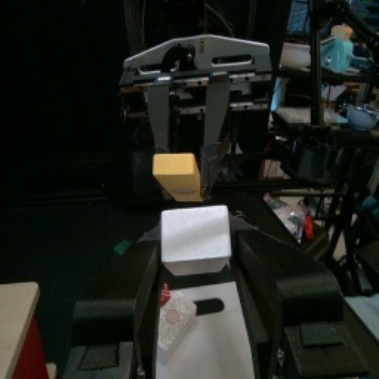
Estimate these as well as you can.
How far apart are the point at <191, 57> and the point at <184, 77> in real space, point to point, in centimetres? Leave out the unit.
1.6
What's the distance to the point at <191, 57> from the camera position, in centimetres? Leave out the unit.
21.2
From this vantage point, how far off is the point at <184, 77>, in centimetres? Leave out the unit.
21.3
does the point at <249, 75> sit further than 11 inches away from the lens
no
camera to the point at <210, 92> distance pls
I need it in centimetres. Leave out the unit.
20.5
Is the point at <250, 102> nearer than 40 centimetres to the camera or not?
yes
